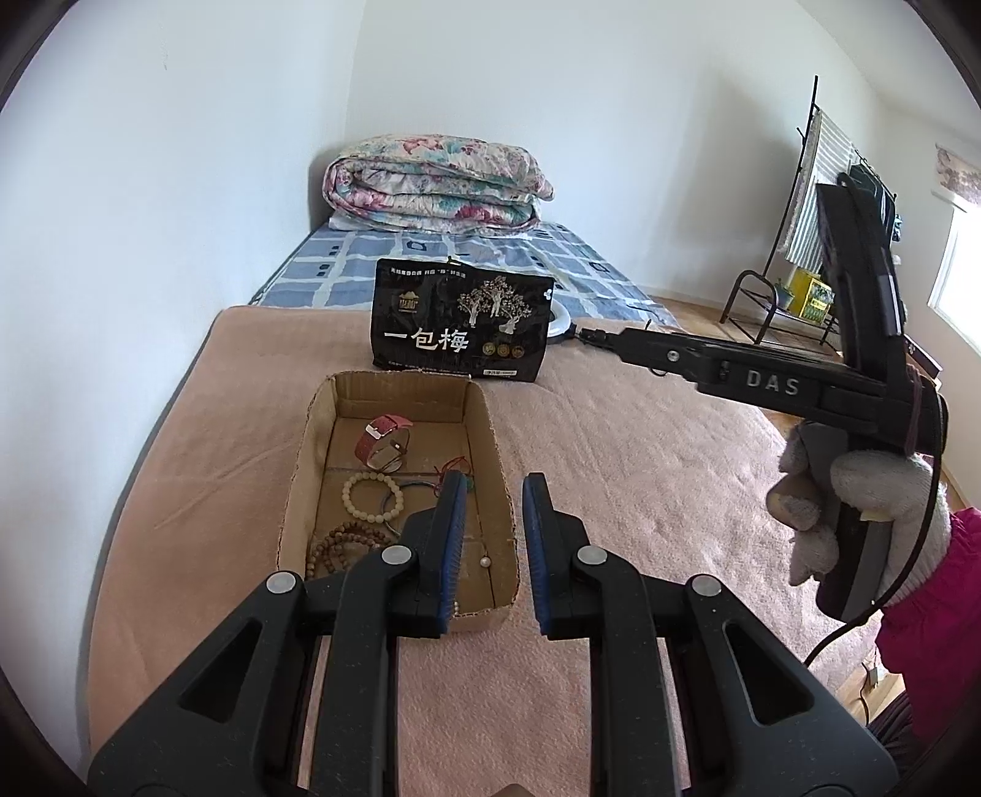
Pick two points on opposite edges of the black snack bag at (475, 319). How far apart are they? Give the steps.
True size ~ 23.9 cm
Endpoints: (371, 310), (549, 326)
Size in pixels = sqrt((549 - 371)**2 + (326 - 310)**2) = 179 px
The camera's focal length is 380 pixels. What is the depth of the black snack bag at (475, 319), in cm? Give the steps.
Depth = focal length * true size / size in pixels = 380 * 23.9 / 179 = 50.7 cm
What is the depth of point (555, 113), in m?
1.353
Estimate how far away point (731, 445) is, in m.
0.496
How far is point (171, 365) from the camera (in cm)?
38.3
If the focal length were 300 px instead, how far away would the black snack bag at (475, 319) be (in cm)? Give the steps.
Depth = focal length * true size / size in pixels = 300 * 23.9 / 179 = 40.1 cm
